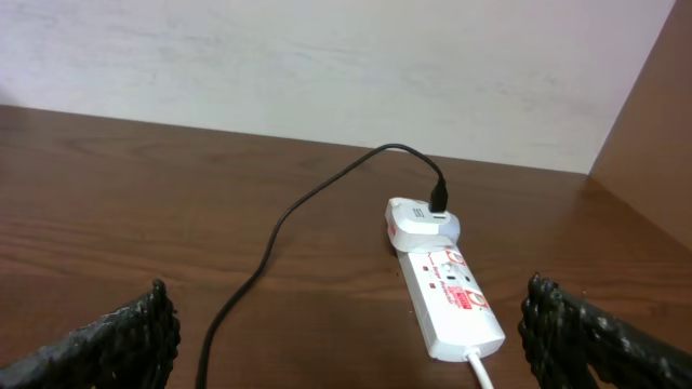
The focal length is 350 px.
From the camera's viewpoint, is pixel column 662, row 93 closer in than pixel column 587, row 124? Yes.
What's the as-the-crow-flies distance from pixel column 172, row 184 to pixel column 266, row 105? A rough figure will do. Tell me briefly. Close to 21 centimeters.
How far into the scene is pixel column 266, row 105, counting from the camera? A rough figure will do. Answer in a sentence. I'd estimate 59 centimeters.
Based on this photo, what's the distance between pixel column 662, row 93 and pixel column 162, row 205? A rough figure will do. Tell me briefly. About 75 centimeters, straight-line.
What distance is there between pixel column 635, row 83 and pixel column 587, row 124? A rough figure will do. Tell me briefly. About 9 centimeters.
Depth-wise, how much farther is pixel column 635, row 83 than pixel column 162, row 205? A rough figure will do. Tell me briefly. Estimated 19 centimeters.
